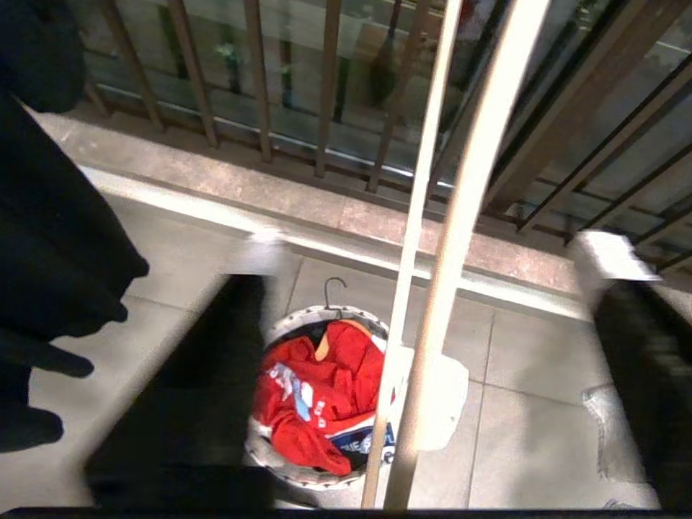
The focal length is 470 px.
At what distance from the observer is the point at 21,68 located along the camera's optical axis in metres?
0.437

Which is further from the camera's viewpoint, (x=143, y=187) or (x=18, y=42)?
(x=143, y=187)

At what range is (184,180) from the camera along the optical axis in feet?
3.700

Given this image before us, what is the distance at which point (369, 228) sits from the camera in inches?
44.31

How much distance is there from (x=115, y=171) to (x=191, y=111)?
24.1 cm

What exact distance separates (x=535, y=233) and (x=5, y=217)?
987 mm

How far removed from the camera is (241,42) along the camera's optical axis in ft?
2.717

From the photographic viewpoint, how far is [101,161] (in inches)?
44.50

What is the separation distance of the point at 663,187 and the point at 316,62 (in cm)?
70.2

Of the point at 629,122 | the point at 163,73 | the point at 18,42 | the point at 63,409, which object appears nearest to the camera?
the point at 18,42

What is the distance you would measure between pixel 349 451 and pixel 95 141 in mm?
894

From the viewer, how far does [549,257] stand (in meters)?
1.128

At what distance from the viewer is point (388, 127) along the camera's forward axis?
0.919 meters

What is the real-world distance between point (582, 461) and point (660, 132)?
0.914 meters

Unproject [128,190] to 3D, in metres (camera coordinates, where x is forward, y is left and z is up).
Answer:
(1.282, 0.559, 0.180)

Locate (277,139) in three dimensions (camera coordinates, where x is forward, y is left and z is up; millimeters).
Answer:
(1084, 151, 272)

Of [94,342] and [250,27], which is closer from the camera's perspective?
[250,27]

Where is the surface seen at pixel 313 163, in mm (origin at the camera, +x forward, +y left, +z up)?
(1111, 72, 223)

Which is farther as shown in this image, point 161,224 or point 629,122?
point 161,224

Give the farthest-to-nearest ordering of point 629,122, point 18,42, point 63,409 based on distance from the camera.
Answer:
point 63,409
point 629,122
point 18,42

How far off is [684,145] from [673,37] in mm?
249

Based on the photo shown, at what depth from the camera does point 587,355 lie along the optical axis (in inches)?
51.37

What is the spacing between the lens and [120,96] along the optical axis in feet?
3.594
